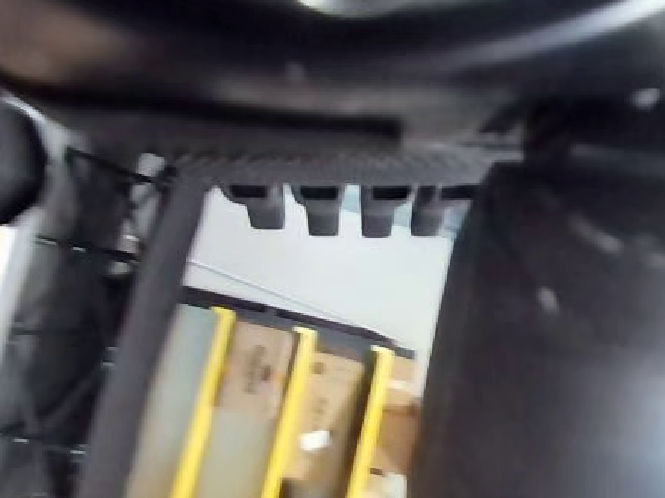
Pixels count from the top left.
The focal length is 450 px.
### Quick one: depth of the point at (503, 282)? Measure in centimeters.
Depth: 4.9 centimeters.

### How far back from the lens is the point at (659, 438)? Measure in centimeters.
That's 4.1 centimeters.

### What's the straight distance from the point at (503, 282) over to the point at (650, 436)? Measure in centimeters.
The distance is about 2.0 centimeters.

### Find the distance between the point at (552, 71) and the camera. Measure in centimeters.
Close to 4.8 centimeters.

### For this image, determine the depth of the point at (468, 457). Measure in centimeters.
5.1 centimeters from the camera.

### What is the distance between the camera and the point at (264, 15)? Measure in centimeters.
Roughly 4.7 centimeters.

